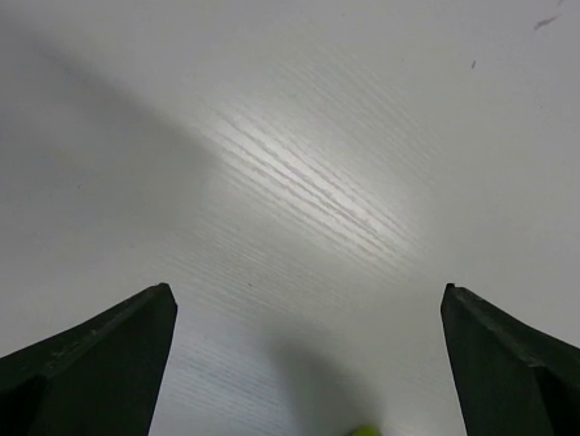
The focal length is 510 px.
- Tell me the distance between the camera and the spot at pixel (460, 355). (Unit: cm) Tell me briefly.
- 12.7cm from the camera.
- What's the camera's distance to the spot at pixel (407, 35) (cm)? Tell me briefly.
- Maybe 29.8cm.
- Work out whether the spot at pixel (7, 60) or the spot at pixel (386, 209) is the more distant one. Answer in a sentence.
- The spot at pixel (386, 209) is further away.
